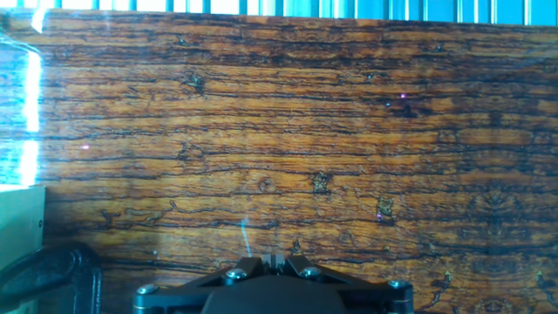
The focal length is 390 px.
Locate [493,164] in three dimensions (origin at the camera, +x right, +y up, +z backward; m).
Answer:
(0.238, -0.012, -0.444)

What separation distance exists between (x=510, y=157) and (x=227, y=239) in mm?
330

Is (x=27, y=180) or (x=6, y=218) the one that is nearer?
(x=6, y=218)

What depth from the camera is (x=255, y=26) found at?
0.436 m

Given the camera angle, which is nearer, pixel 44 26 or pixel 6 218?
pixel 6 218

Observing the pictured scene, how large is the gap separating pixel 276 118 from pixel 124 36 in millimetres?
188

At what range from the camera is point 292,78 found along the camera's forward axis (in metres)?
0.436

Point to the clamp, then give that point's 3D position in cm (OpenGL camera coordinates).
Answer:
(44,275), at (-21.0, -10.8, -35.0)

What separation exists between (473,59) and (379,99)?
11.6 cm

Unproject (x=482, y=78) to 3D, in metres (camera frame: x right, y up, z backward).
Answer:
(0.226, 0.084, -0.445)

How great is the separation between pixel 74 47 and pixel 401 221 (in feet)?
1.326

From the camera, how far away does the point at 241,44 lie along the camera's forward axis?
0.435 meters

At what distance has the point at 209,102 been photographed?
43.2cm

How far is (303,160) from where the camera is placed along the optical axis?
0.436m

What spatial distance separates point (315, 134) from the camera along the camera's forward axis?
0.437 meters

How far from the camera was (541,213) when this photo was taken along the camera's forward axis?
1.463 ft

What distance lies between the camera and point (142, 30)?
0.431 m
